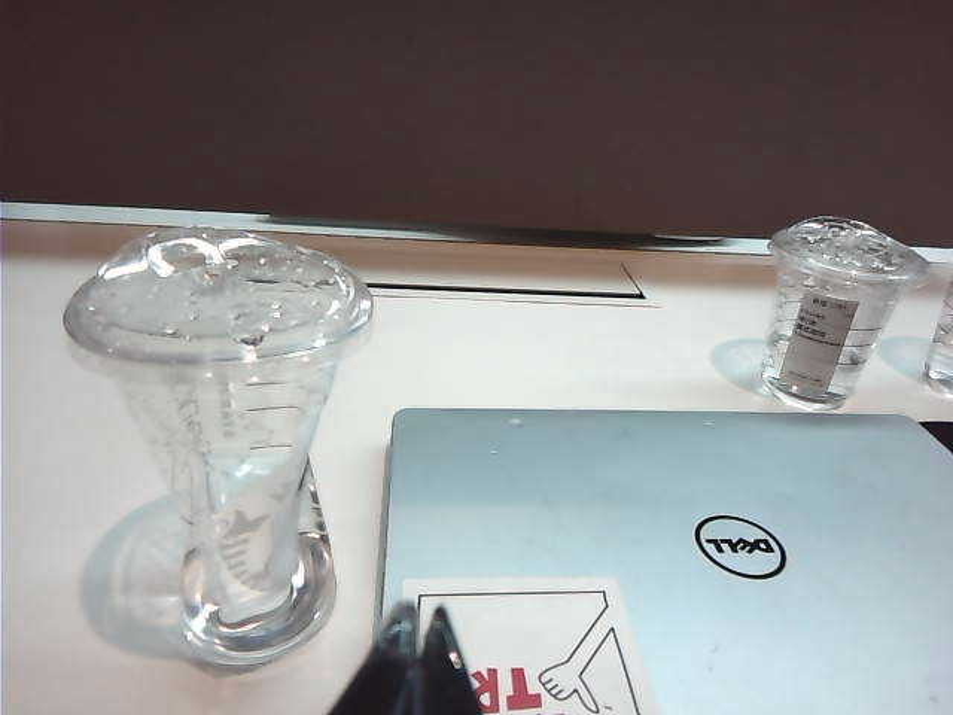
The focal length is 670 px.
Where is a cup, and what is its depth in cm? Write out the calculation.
Position in the image: (845, 271)
Edges: (767, 385), (869, 226)
Size in pixels = √((869 − 767)² + (385 − 226)²) = 189 px
Actual size ≈ 12.7 cm
Depth = focal length × actual size / size in pixels = 670 × 12.7 / 189 = 45.0 cm
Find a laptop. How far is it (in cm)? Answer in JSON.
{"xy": [776, 547], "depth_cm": 31.6}
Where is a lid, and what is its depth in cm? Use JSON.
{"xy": [183, 294], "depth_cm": 20.9}
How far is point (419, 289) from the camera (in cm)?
60.8
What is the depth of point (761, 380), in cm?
50.1
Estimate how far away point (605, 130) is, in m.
0.678
